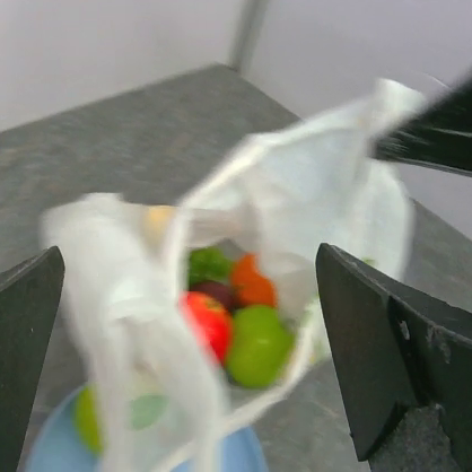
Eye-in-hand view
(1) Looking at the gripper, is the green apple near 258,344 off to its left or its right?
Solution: Right
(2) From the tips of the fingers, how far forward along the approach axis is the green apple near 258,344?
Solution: Approximately 3.2 in
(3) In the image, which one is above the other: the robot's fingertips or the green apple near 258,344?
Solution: The robot's fingertips
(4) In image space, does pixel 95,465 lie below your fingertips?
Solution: Yes
